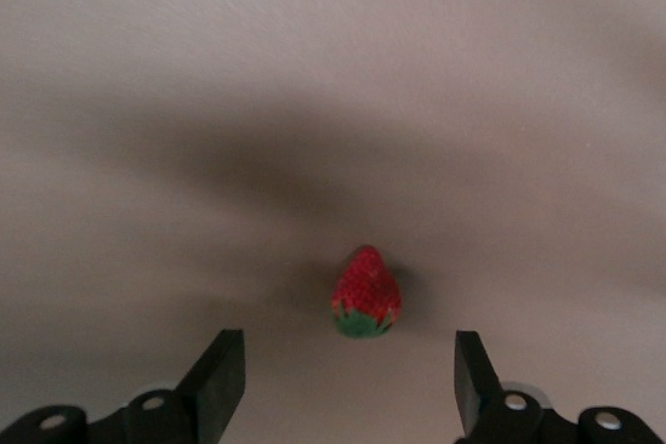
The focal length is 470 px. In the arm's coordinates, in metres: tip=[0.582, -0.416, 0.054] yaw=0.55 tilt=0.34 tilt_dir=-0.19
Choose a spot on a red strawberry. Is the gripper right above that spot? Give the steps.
Red strawberry: at (365, 297)
Spot straight below the gripper: (325, 274)
Offset right in the image ≈ 0.014 m
Offset up in the image ≈ -0.002 m
Image right, in the arm's axes = (cos(yaw), sin(yaw)) = (cos(0.55), sin(0.55)) = (0.853, 0.523)
Image up, in the arm's axes = (-sin(yaw), cos(yaw)) = (-0.523, 0.853)
Move = offset right × image right + offset up × image up = 0.014 × (0.853, 0.523) + (-0.002) × (-0.523, 0.853) = (0.013, 0.006) m
New position = tip + move = (0.582, -0.416) + (0.013, 0.006) = (0.595, -0.410) m
Distance to move = √(0.013² + 0.006²) = 0.014 m
Lined up (within 0.02 m)? 0.014 < 0.02, so yes
